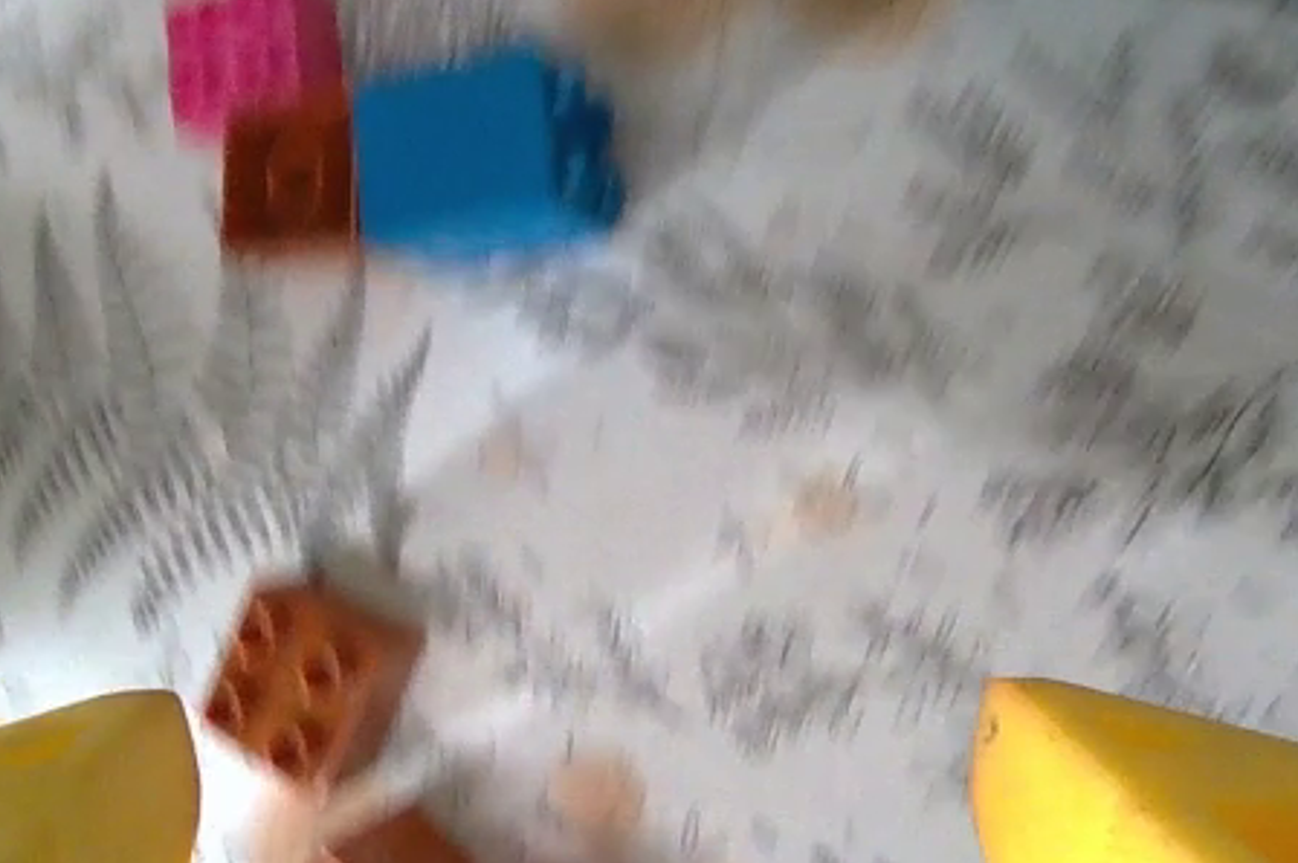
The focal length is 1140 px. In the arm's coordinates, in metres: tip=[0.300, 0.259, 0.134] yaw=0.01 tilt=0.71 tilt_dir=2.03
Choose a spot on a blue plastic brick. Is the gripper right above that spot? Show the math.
Blue plastic brick: pixel (488, 152)
Where the gripper would land: (808, 627)
Offset right in the image: about -0.046 m
Offset up in the image: about 0.083 m
Image right, in the arm's axes = (cos(yaw), sin(yaw)) = (cos(0.01), sin(0.01)) = (1.000, 0.010)
Image up, in the arm's axes = (-sin(yaw), cos(yaw)) = (-0.010, 1.000)
Move = offset right * image right + offset up * image up = -0.046 * (1.000, 0.010) + 0.083 * (-0.010, 1.000) = (-0.047, 0.083) m
Goal = tip + move = (0.300, 0.259) + (-0.047, 0.083) = (0.253, 0.342) m
Length of the move = sqrt((-0.047)^2 + 0.083^2) = 0.095 m
Lined up (within 0.02 m)? 0.095 >= 0.02, so no
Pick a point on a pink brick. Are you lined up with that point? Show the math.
Pink brick: pixel (256, 44)
Where the gripper would land: (808, 627)
Offset right in the image: about -0.103 m
Offset up in the image: about 0.117 m
Image right, in the arm's axes = (cos(yaw), sin(yaw)) = (cos(0.01), sin(0.01)) = (1.000, 0.010)
Image up, in the arm's axes = (-sin(yaw), cos(yaw)) = (-0.010, 1.000)
Move = offset right * image right + offset up * image up = -0.103 * (1.000, 0.010) + 0.117 * (-0.010, 1.000) = (-0.104, 0.116) m
Goal = tip + move = (0.300, 0.259) + (-0.104, 0.116) = (0.196, 0.375) m
Length of the move = sqrt((-0.104)^2 + 0.116^2) = 0.156 m
Lined up (within 0.02 m)? 0.156 >= 0.02, so no
